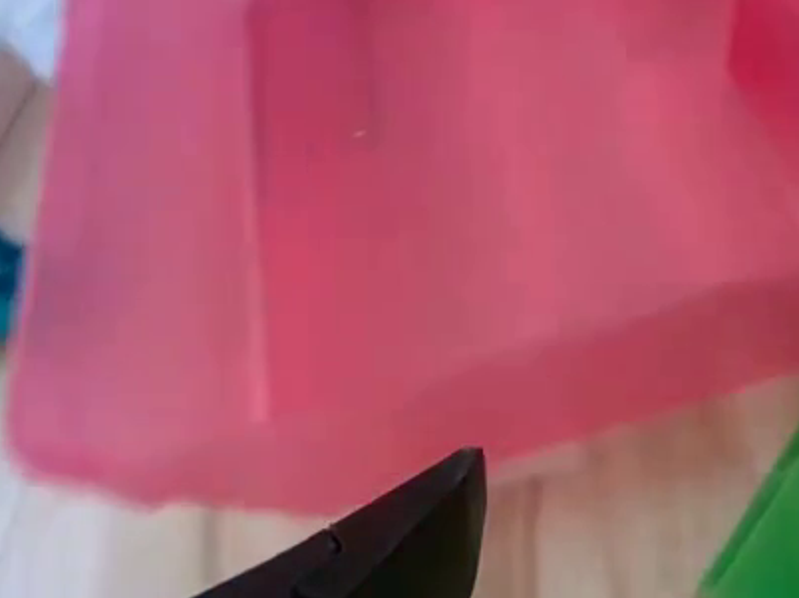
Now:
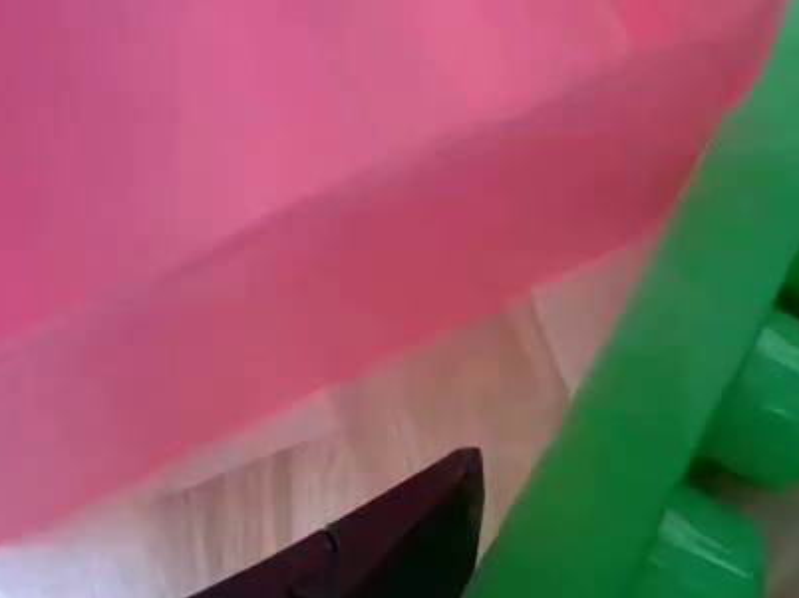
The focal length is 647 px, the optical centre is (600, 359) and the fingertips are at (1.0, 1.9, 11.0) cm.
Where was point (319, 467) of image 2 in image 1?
[563, 497]
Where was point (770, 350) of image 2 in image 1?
out of view
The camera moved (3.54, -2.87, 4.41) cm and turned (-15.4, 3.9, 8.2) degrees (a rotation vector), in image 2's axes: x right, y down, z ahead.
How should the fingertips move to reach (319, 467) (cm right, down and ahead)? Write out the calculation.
Same point in image 1: (563, 497)
Lens distortion: small
With the camera's turn undone = (563, 497) rotated by (15.4, -3.9, -8.2) degrees = (527, 329)
Parallax in x = 527 - 319 = 208 px
Pixels from centre = 527 - 600 = -73 px
Depth = (focal length × move right - pixels from centre × move ahead) / parallax = (647 × 3.54 - (-73) × 4.41) / 208 = (2290.38 - (-321.93)) / 208 = 2612.31 / 208 = 12.6 cm
Right of the camera = (x - centre x) × depth / focal length = (319 - 600) × 12.6 / 647 = -5.5 cm
Down from the camera = (y - centre y) × depth / focal length = (467 - 359) × 12.6 / 647 = 2.1 cm
From the fingertips = (right, down, depth) - fingertips = (-5.5, 2.1, 12.6) - (1.0, 1.9, 11.0) = (-6.5, 0.2, 1.6) cm
Between the fingers? no
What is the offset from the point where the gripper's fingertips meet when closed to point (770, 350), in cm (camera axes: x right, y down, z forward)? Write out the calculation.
Same point in image 1: out of view, so can't triangulate
Depth ≈ 9.2 cm
Right of the camera = (x - centre x) × depth / focal length = (770 - 600) × 9.2 / 647 = 2.4 cm
Down from the camera = (y - centre y) × depth / focal length = (350 - 359) × 9.2 / 647 = -0.1 cm
From the fingertips = (right, down, depth) - fingertips = (2.4, -0.1, 9.2) - (1.0, 1.9, 11.0) = (1.4, -2.0, -1.8) cm
Between the fingers? no
